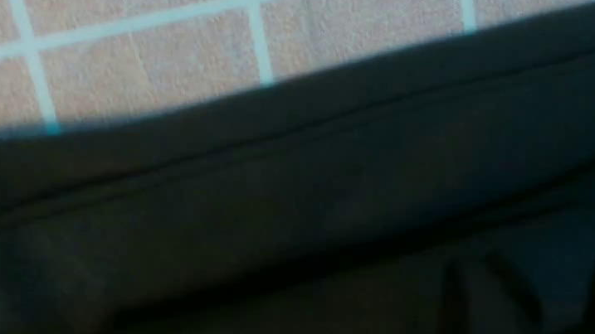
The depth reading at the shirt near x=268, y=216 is 16.7 cm.
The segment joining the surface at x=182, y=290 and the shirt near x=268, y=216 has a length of 2.5 cm.
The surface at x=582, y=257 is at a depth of 17.2 cm.
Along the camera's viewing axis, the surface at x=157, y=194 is 16.0 cm out.
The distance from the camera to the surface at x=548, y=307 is 16.9 cm.
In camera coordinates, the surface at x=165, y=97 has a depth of 16.0 cm.
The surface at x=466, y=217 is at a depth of 17.6 cm.
